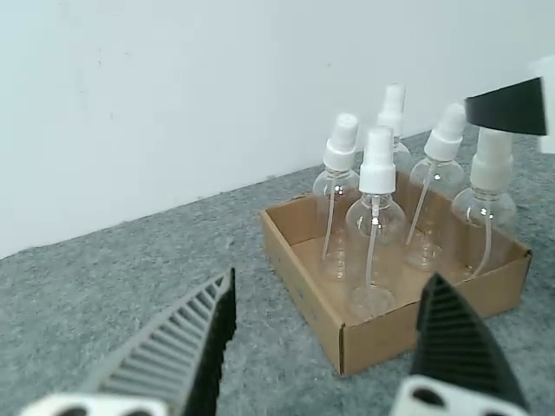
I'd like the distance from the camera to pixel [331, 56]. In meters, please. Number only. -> 0.47
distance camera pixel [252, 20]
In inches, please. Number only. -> 17
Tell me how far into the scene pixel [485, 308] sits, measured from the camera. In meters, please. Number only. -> 0.30
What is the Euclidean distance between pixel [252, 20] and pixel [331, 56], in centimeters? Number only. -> 11
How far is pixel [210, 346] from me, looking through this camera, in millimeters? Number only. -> 94
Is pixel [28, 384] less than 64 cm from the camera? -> yes
